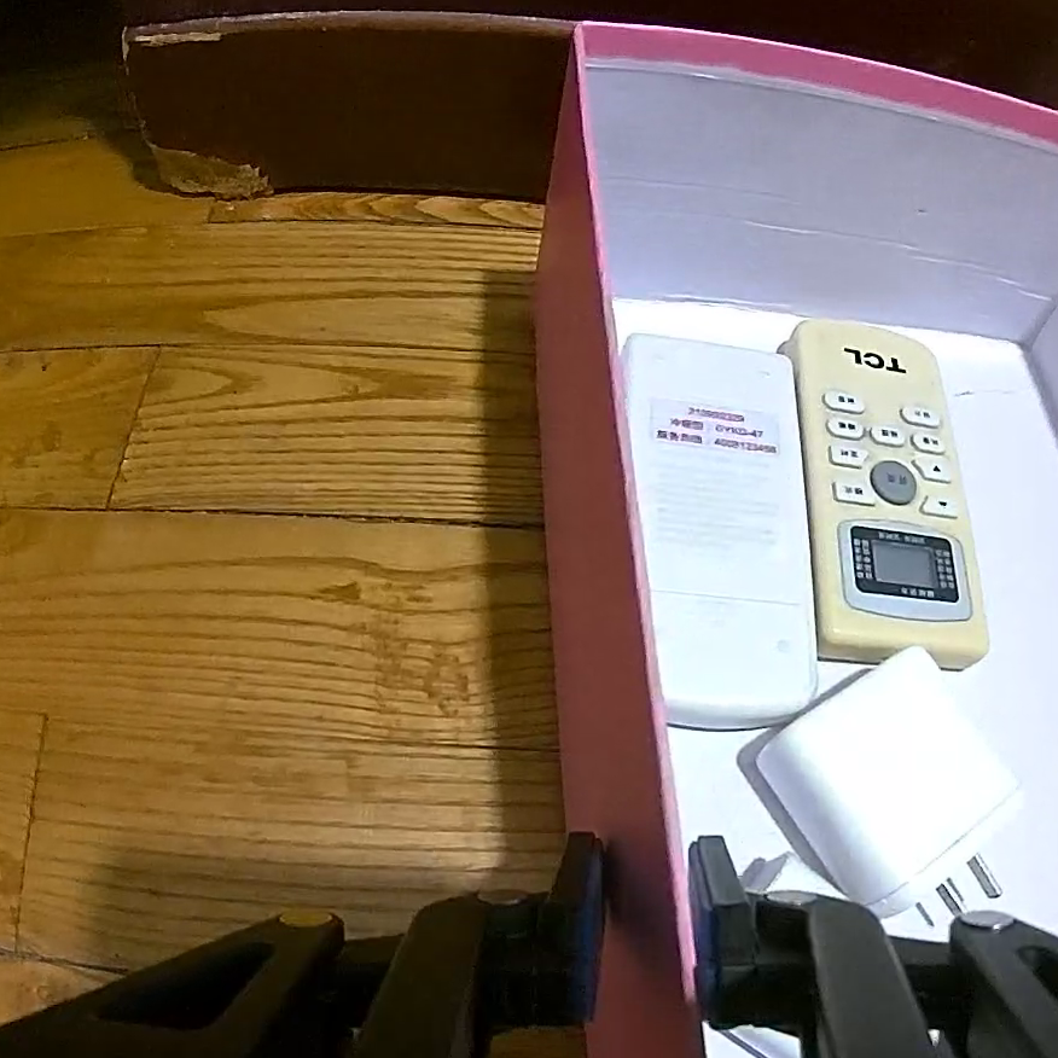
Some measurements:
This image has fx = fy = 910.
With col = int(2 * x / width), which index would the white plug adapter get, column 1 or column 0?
column 1
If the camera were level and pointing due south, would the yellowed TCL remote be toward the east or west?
west
